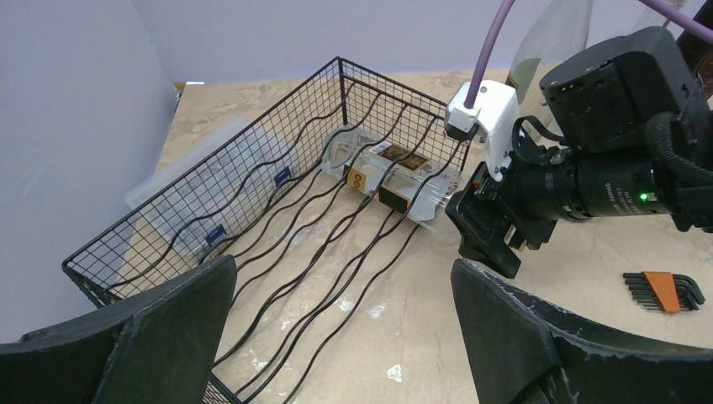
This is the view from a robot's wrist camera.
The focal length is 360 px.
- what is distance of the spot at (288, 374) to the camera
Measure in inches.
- 15.2 in
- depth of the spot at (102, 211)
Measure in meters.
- 0.474 m
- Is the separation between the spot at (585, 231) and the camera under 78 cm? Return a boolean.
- true
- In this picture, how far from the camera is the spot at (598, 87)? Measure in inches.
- 8.7 in
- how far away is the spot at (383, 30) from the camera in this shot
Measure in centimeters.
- 63.6 cm
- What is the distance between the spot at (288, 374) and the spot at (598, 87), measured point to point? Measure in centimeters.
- 37.7 cm
